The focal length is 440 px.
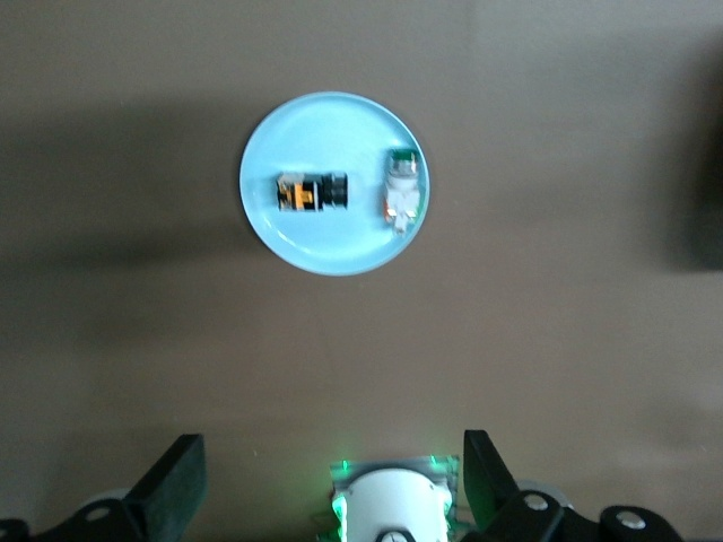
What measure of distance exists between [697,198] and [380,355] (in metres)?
0.393

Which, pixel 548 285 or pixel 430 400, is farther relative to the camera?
pixel 430 400

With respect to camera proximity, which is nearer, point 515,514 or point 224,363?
point 515,514

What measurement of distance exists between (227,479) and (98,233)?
0.424m

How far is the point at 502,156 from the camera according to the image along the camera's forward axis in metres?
0.435

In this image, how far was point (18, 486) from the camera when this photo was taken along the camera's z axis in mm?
670

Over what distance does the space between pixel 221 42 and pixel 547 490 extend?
76.3cm

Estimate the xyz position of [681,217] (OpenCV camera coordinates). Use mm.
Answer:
(343, -64, 470)

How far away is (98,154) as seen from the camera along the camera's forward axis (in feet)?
1.393

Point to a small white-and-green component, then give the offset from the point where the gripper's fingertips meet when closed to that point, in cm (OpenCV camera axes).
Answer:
(402, 190), offset (4.6, -14.4, 25.3)

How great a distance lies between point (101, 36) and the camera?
37.5 cm

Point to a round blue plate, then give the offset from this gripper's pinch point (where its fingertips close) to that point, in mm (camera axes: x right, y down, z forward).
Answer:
(281, 238), offset (-79, -102, 304)

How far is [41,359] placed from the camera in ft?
1.799

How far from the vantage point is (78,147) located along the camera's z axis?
42.1cm

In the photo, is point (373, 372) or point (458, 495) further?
point (458, 495)

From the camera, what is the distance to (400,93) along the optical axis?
0.404 meters

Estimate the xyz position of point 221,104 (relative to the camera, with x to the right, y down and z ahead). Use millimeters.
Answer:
(-133, -160, 405)

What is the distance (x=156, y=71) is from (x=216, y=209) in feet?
0.446

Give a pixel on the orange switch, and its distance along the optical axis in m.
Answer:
(313, 192), 0.411 m

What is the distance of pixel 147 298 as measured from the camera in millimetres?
508
